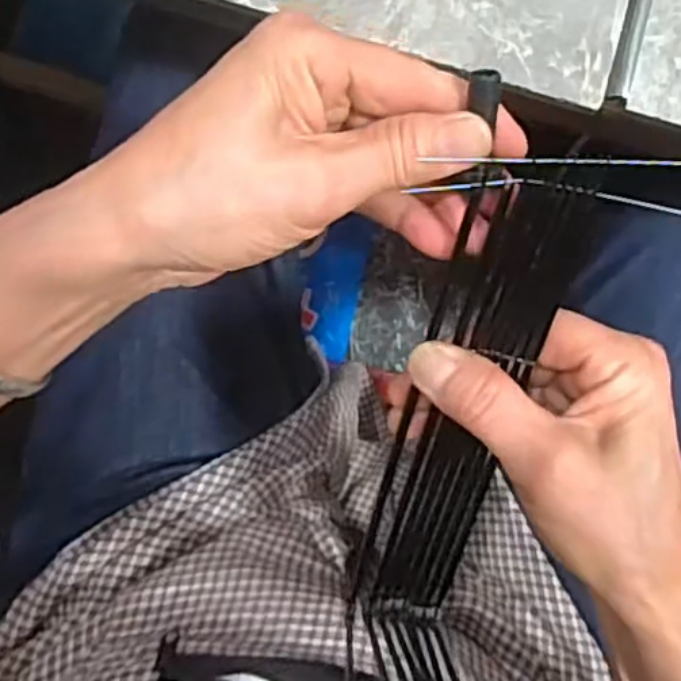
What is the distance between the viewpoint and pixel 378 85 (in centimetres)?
23.8

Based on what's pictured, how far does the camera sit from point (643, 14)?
31.3 cm

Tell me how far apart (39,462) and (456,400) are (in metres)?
0.293

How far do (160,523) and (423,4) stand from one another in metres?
0.304

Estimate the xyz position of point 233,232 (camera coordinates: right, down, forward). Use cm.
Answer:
(-3.0, -3.2, 23.3)

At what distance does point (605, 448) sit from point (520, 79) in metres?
0.152

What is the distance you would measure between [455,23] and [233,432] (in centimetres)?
27.3

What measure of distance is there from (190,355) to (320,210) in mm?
255

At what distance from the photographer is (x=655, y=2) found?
1.025ft

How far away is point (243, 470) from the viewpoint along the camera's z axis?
1.585ft

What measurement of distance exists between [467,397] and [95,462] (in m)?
0.263

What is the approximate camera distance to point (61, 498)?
475mm

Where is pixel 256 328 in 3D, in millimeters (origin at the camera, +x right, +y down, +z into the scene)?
(-48, -10, 493)

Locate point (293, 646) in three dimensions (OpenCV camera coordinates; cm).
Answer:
(-1.9, 13.2, 39.2)

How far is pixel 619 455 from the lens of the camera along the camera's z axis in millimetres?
271

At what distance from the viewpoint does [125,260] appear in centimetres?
23.9

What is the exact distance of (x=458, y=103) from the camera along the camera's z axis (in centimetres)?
24.4

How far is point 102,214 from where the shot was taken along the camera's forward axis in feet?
0.769
